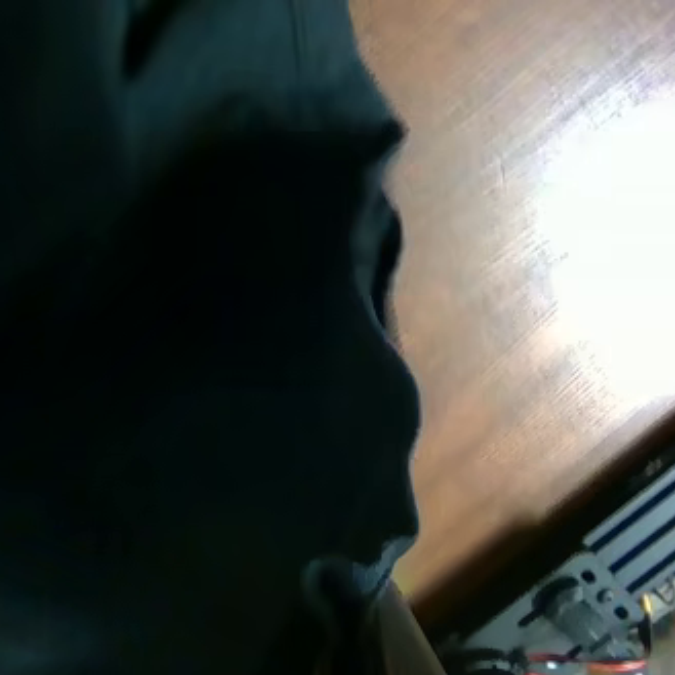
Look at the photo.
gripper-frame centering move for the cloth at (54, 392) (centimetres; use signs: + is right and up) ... [-11.8, -5.0]
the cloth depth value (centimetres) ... 26.9
